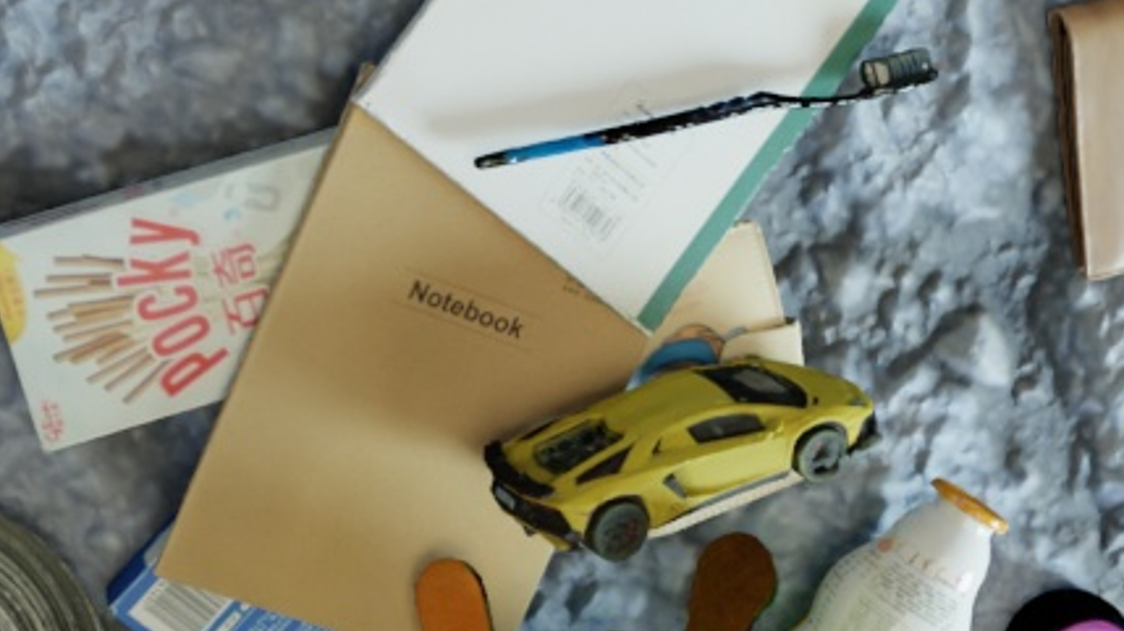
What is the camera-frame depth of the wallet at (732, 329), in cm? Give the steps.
Edge pixels: (732, 228), (735, 510)
Actual span across the line of sight ≈ 11.2 cm
Apparent span = √((735 − 732)² + (510 − 228)²) = 282 px
Focal length ≈ 2400 px
Distance from the camera = focal length × actual span ÷ apparent span = 2400 × 11.2 ÷ 282 = 95.3 cm
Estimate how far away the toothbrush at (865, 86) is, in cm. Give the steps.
Edge pixels: (482, 168), (931, 56)
Actual span across the line of sight ≈ 17.0 cm
Apparent span = √((931 − 482)² + (168 − 56)²) = 463 px
Distance from the camera = focal length × actual span ÷ apparent span = 2400 × 17.0 ÷ 463 = 88.1 cm
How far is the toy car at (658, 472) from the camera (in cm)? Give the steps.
Edge pixels: (514, 519), (849, 381)
Actual span across the line of sight ≈ 13.6 cm
Apparent span = √((849 − 514)² + (519 − 381)²) = 362 px
Distance from the camera = focal length × actual span ÷ apparent span = 2400 × 13.6 ÷ 362 = 90.2 cm
